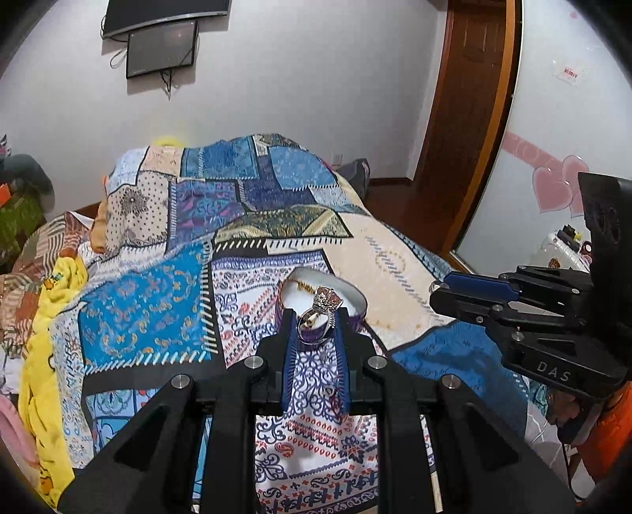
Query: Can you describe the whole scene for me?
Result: This is a room with pale walls, where a bed is spread with a patchwork cover in blue, white and cream patterns. Black gripper jaws reach in from the bottom near a small round container with jewelry, and another black device with a clamp is on the right. Colorful fabrics are piled on the left, dark screens hang on the back wall, and a brown wooden door stands at the back right.
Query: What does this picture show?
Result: A black two-fingered gripper reaches over a bed with a patchwork cover, where a small round container and some jewelry appear between its fingertips.
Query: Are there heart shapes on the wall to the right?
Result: Yes, there are pink hearts on the right-hand wall.
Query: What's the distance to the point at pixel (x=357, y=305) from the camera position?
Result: 273 mm.
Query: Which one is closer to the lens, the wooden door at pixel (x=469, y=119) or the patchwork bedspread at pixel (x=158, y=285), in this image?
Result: The patchwork bedspread.
